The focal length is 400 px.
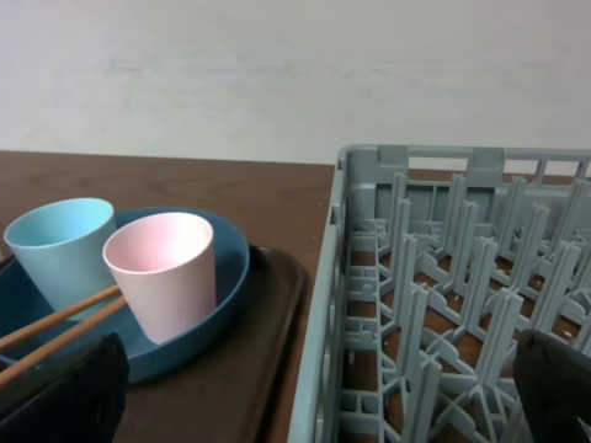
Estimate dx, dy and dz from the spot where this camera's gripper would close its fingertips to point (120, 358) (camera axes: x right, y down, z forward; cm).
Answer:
(-4.5, -0.2, 0.0)

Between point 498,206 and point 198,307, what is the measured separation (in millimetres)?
304

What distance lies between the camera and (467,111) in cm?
52.7

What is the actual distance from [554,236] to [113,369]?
1.354 feet

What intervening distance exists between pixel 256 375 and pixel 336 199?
0.466 ft

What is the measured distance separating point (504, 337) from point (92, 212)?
12.66 inches

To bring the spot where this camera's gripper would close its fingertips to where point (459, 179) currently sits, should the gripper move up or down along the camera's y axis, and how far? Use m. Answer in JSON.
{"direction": "up", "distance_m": 0.076}

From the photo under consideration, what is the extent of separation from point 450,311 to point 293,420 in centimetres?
20.4

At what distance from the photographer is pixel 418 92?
530mm

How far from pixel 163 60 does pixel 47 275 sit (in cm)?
39.1

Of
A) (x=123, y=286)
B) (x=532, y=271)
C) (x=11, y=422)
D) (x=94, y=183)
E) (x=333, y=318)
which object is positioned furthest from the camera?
(x=94, y=183)

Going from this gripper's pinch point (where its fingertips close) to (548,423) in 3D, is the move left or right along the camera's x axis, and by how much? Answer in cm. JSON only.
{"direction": "right", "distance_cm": 5.0}

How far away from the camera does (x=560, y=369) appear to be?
7.6cm

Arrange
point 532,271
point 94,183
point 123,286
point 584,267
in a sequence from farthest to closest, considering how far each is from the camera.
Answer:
point 94,183
point 532,271
point 584,267
point 123,286

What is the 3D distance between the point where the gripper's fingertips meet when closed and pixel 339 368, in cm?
17.8

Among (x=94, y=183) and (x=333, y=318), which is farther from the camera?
(x=94, y=183)

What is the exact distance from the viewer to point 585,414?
71mm

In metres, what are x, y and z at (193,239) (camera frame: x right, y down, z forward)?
(-0.078, 0.014, 0.314)

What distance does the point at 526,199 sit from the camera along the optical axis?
0.389 m

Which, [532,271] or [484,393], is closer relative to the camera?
[484,393]

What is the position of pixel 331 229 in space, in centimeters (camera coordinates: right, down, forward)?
(2.5, 0.5, 27.2)

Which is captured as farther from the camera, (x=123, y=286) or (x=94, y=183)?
(x=94, y=183)

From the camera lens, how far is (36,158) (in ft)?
2.228

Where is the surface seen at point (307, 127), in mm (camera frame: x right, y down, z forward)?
(18, -138, 587)

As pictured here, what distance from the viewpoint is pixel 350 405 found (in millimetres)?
253

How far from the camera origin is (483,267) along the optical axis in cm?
27.7

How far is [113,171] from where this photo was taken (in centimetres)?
61.7
